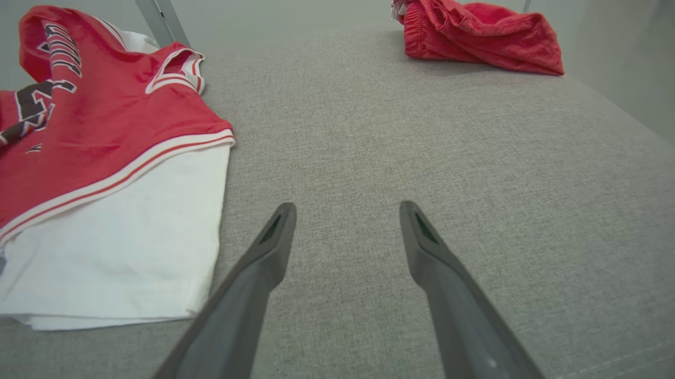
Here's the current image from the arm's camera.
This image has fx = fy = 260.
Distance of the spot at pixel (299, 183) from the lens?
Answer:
Roughly 7.0 in from the viewpoint.
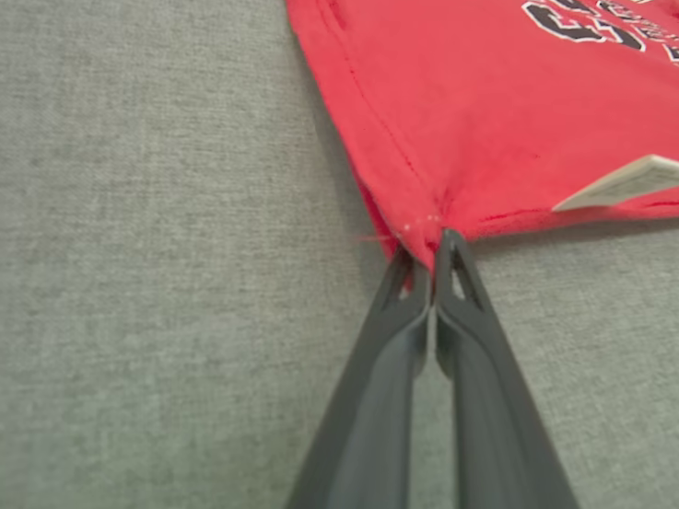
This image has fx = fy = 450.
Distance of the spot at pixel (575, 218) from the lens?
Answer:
Roughly 5.3 in from the viewpoint.
